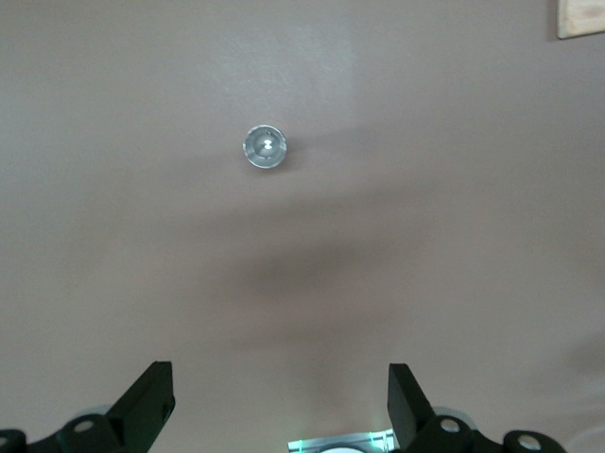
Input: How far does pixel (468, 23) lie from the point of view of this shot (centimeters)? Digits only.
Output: 49
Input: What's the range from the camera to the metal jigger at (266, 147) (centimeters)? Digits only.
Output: 50
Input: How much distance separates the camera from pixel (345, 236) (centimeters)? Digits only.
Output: 57
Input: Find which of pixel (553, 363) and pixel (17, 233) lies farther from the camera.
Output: pixel (553, 363)
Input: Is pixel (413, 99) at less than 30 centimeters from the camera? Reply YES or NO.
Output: NO.
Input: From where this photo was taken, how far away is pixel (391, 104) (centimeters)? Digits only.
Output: 51
